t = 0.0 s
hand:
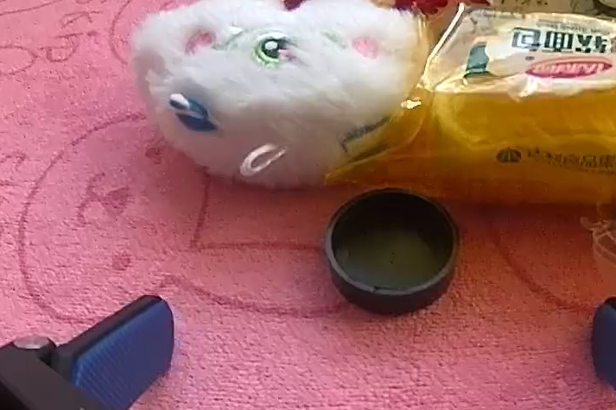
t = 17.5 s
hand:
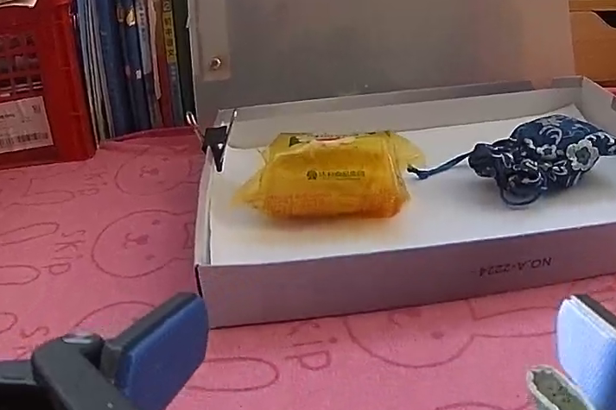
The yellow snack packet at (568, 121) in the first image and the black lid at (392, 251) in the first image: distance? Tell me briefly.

Somewhere around 5.5cm.

